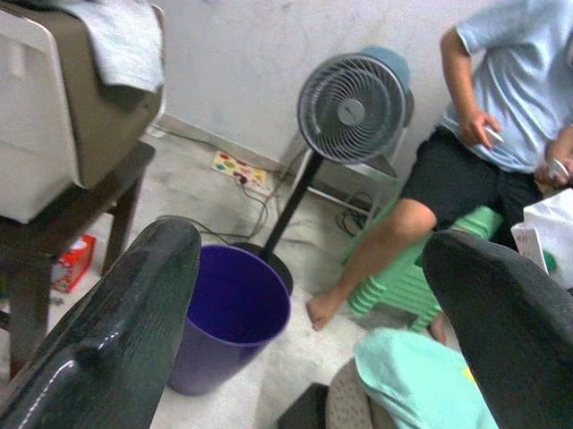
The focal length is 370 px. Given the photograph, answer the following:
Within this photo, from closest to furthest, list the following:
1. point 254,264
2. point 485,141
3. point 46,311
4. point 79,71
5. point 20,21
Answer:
1. point 20,21
2. point 79,71
3. point 46,311
4. point 254,264
5. point 485,141

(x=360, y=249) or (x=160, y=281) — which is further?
(x=360, y=249)

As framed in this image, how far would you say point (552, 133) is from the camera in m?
1.178

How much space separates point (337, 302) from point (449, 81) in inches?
32.69

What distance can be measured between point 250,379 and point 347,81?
2.687 feet

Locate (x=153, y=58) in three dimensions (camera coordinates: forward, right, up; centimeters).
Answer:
(53.5, -19.7, 22.8)

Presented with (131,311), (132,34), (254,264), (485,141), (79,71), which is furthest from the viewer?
(485,141)

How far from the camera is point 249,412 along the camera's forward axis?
0.933 metres

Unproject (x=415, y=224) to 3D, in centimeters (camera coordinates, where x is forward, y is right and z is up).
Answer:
(101.7, 35.4, -3.1)

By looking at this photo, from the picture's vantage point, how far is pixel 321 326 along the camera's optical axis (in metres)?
1.257

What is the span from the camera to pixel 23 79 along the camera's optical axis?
1.290 feet

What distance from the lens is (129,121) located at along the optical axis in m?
0.565

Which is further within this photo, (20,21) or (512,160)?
(512,160)

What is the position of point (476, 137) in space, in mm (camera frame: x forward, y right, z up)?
(1092, 563, 230)

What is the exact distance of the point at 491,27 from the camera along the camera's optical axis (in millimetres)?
1118

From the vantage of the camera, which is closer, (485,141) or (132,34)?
(132,34)

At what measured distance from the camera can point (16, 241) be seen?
52.4cm

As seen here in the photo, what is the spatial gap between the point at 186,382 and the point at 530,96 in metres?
1.272

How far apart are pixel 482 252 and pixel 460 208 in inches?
44.63

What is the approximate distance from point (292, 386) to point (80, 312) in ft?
3.588

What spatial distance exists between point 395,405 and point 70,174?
600 mm

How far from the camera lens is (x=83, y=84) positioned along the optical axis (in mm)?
424

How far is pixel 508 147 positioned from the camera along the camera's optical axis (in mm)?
1166
